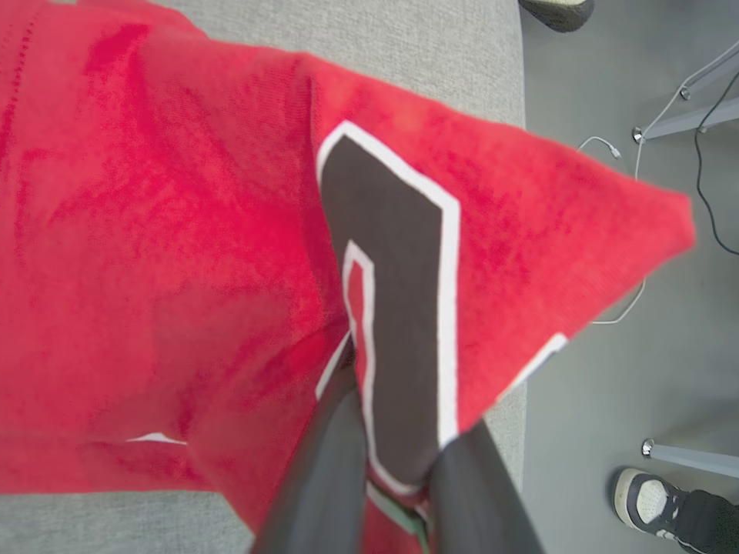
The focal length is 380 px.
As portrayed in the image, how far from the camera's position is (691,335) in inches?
35.17

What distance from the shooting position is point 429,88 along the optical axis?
8.19 inches

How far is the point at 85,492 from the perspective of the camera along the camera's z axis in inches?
5.70

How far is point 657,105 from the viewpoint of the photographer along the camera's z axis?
0.925 metres

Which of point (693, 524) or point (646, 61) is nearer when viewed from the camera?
point (693, 524)

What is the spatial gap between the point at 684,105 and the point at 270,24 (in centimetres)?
121.2

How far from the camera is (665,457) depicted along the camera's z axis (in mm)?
833

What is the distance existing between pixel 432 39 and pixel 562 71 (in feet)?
2.622

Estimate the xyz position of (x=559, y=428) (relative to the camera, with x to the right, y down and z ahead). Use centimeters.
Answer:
(39.3, 31.5, 76.9)

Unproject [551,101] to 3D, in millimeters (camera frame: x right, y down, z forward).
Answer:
(400, -386, 812)

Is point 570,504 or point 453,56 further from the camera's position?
point 570,504

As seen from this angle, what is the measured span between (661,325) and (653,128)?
1.587ft

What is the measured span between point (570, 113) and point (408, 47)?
0.791 metres

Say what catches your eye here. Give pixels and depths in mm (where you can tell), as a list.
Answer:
- red garment [122, 231]
- floor [622, 369]: 825 mm

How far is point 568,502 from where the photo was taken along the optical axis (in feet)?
2.551

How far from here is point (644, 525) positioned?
79.7 cm

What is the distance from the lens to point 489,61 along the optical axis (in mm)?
230

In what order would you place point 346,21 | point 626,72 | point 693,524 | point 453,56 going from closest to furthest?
point 346,21
point 453,56
point 693,524
point 626,72
